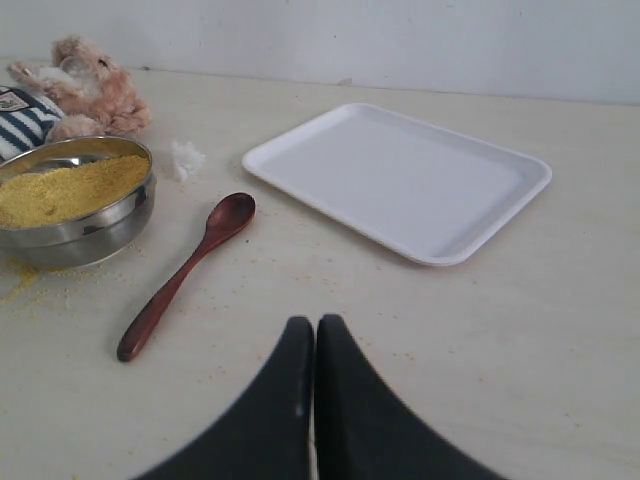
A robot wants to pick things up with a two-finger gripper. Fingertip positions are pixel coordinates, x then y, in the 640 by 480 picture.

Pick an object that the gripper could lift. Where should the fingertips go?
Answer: [[178, 263], [212, 269]]

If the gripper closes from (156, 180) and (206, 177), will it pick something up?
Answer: No

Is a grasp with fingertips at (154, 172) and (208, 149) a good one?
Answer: Yes

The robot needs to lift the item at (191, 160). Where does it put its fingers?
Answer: [[164, 167], [208, 155]]

